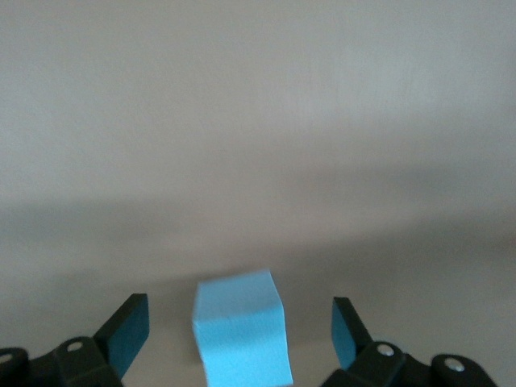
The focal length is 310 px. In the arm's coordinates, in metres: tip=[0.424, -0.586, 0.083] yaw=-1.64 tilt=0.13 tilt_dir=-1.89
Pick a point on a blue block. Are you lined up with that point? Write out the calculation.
Blue block: pixel (240, 330)
Going straight down, the gripper lands at: (235, 269)
Error right in the picture ≈ 0.000 m
Error up in the picture ≈ -0.020 m
Picture right, in the arm's axes = (cos(yaw), sin(yaw)) = (cos(-1.64), sin(-1.64)) = (-0.069, -0.998)
Picture up, in the arm's axes = (-sin(yaw), cos(yaw)) = (0.998, -0.069)
Move = error right × picture right + error up × picture up = 0.000 × (-0.069, -0.998) + (-0.020) × (0.998, -0.069) = (-0.020, 0.001) m
Goal = tip + move = (0.424, -0.586) + (-0.020, 0.001) = (0.404, -0.585) m
Length of the move = √((-0.020)² + 0.001²) = 0.02002 m
Lined up (within 0.02 m)? 0.02002 ≥ 0.02, so no
